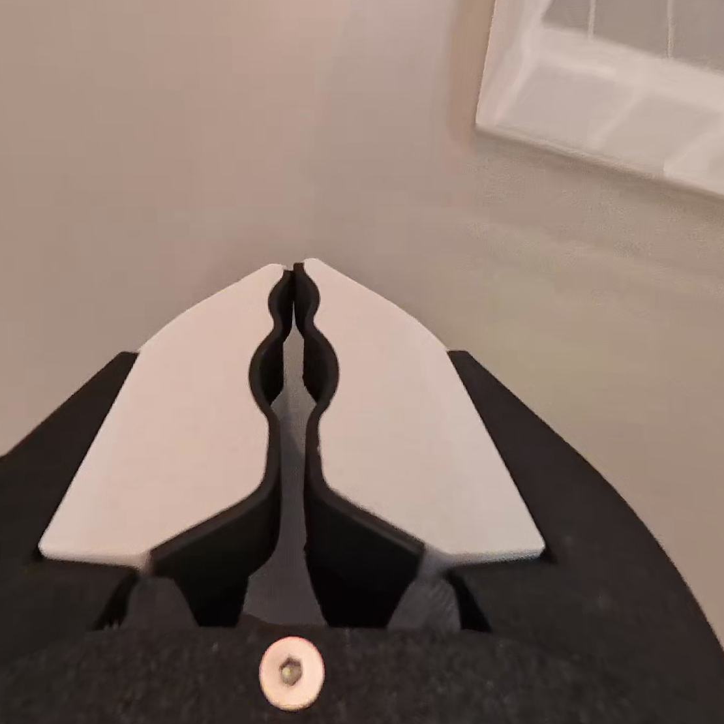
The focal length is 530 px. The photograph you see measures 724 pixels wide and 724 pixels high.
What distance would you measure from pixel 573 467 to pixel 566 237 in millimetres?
132

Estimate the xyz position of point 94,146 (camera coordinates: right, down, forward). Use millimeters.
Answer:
(-90, -73, 160)

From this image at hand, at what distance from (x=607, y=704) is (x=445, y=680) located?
1.4 cm

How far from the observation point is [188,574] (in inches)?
2.65

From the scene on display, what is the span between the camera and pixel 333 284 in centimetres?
11.3

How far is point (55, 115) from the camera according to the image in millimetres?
159

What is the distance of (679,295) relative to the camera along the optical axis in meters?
0.194

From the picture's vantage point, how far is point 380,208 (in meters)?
0.178

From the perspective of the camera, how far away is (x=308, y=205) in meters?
0.172

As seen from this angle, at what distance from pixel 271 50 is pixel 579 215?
12.9cm

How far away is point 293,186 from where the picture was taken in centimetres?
17.2

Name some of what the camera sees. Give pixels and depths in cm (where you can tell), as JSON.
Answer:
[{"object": "clear plastic bin", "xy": [690, 117]}, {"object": "bare grey table", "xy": [147, 21], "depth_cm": 17.6}]

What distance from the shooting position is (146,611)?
0.058 meters

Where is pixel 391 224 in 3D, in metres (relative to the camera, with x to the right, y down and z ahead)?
(0.009, -0.048, 0.177)
